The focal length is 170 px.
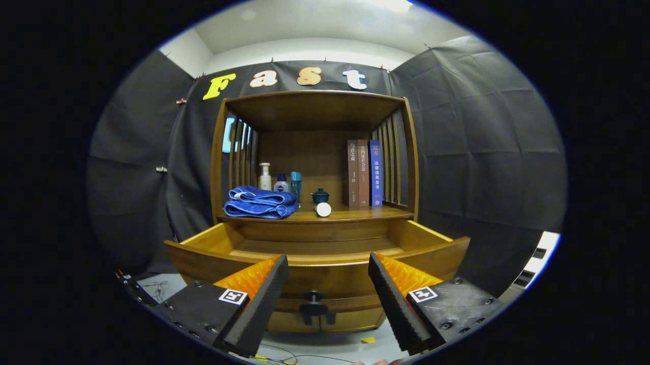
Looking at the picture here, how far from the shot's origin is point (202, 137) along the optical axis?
903 millimetres

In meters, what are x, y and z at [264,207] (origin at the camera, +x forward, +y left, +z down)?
(0.382, 0.158, 0.051)

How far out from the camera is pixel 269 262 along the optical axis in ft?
0.39

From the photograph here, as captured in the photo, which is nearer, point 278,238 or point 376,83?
point 278,238

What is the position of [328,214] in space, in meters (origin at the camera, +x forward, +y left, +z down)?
(0.410, 0.002, 0.073)

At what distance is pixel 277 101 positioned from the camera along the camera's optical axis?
0.41 metres

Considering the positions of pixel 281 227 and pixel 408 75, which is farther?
pixel 408 75

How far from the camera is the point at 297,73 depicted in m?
1.00

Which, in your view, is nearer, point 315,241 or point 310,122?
point 315,241

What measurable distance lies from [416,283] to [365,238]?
17.25 inches

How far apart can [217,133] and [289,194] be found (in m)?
0.30

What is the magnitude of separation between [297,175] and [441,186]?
802 millimetres

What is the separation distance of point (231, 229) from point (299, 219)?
201 millimetres

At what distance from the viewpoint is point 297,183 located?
58.2 centimetres

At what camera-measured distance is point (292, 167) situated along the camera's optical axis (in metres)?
0.71

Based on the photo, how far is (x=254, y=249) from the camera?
405 millimetres

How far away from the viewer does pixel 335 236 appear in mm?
489
